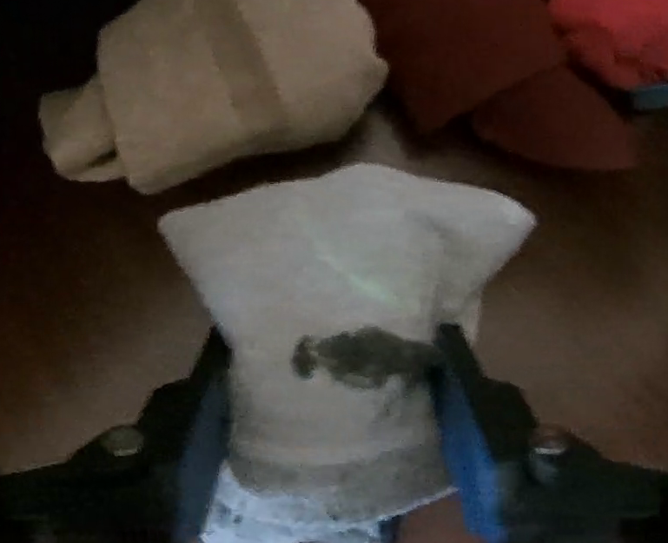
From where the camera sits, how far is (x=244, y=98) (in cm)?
12.2

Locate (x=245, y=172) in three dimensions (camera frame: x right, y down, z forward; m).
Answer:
(-0.026, -0.029, 0.153)

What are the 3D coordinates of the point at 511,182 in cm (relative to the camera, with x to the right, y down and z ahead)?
(5.4, -2.6, 15.3)

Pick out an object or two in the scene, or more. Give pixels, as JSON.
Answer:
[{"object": "folded maroon garment", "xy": [455, 21]}, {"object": "dark brown wooden drawer", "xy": [655, 307]}]

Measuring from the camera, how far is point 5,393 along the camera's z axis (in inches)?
5.80

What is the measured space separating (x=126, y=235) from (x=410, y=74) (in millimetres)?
97

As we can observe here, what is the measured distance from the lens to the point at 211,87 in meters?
0.122

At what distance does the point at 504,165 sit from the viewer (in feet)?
0.504

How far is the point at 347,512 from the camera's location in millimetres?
109

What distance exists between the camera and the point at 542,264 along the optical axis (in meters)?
0.151

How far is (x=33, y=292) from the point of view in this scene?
0.152 m

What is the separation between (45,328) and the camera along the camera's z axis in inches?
5.92
